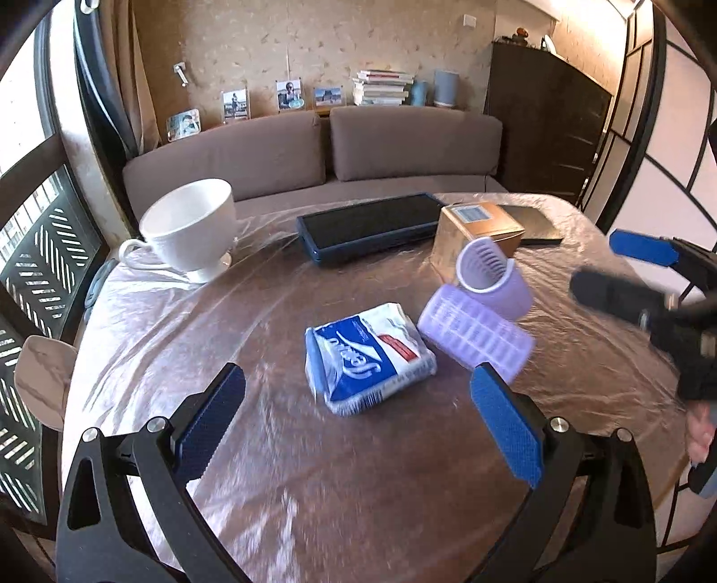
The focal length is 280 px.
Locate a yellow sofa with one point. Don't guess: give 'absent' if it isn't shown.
absent

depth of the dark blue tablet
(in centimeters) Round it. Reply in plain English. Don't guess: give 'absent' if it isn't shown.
Depth: 23 cm.

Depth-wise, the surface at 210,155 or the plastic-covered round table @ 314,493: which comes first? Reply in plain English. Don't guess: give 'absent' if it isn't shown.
Going with the plastic-covered round table @ 314,493.

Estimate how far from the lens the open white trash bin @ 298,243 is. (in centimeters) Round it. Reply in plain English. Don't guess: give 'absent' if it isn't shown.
absent

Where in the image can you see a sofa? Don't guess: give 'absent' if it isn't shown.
314,153

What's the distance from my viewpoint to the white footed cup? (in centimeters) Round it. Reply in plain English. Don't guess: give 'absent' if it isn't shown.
Somewhere near 16 cm.

